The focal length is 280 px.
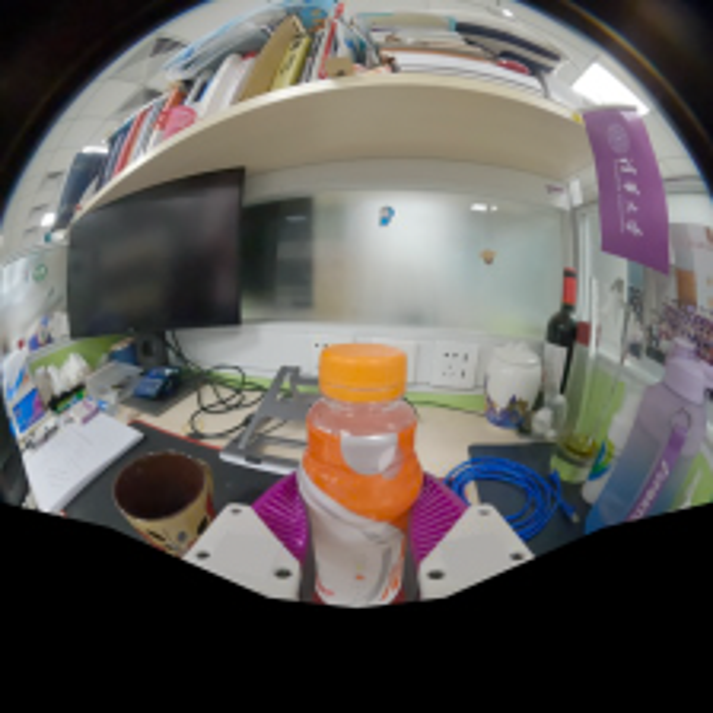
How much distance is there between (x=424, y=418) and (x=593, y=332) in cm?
31.7

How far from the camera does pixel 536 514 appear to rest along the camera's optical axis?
0.22 metres

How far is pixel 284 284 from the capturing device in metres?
0.53

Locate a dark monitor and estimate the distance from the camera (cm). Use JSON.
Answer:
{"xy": [160, 256], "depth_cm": 42.1}

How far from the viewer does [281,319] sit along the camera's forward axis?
1.796 ft

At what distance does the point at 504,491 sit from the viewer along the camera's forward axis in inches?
10.93

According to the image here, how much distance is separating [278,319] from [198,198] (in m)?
0.31

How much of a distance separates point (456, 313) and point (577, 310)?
232 millimetres

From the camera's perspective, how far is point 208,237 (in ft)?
1.42

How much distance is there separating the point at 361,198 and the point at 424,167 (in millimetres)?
136

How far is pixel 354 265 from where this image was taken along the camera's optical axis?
49.7cm

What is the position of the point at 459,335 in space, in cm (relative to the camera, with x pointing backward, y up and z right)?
(-48.1, 3.5, 18.4)

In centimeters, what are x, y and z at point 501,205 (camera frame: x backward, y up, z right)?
(-41.5, 28.1, 26.9)

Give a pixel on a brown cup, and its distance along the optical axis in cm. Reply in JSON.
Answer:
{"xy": [160, 494], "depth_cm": 17.8}

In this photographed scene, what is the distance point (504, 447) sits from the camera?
367 mm

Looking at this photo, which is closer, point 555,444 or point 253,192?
point 555,444

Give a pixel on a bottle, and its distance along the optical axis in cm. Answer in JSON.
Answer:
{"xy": [361, 479], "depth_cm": 9.7}

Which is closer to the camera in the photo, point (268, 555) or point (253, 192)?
point (268, 555)

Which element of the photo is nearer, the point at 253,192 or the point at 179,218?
the point at 179,218

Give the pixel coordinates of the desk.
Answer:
[97,491]

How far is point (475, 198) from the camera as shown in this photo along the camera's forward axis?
1.384ft
